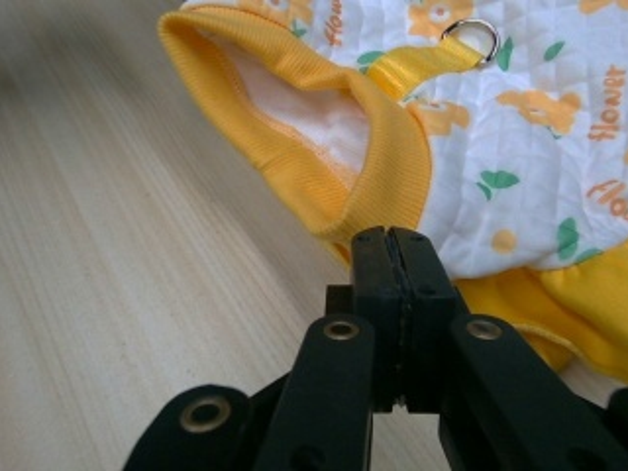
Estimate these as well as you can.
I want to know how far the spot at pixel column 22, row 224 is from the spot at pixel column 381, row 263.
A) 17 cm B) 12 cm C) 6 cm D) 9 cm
A)
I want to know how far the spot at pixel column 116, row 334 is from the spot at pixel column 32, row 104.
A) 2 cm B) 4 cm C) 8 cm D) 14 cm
D)
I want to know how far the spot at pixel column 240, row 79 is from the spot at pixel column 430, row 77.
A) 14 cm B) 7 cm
B)
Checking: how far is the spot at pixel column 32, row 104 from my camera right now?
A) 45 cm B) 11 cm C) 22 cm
C)
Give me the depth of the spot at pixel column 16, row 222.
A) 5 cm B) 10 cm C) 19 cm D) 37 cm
C)
